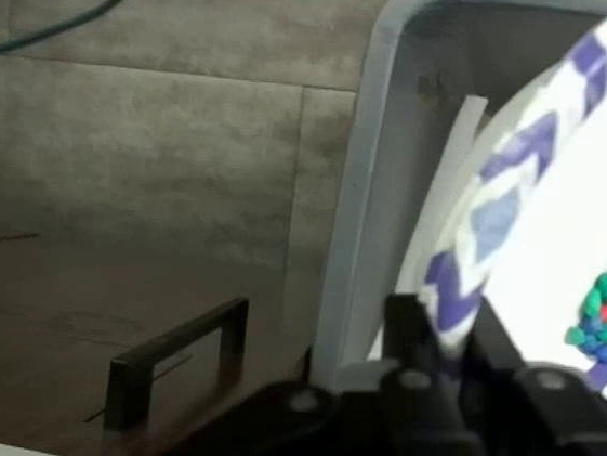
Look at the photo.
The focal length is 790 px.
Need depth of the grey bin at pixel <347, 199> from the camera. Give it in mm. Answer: 558 millimetres.
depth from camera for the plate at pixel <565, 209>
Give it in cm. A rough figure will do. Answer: 20 centimetres.
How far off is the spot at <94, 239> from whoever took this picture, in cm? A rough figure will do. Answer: 116 centimetres.
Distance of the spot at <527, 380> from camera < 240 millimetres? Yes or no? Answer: Yes.
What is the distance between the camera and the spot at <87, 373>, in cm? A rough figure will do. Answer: 46 centimetres.
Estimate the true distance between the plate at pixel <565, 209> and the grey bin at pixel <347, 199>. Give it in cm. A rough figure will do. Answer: 36 centimetres.
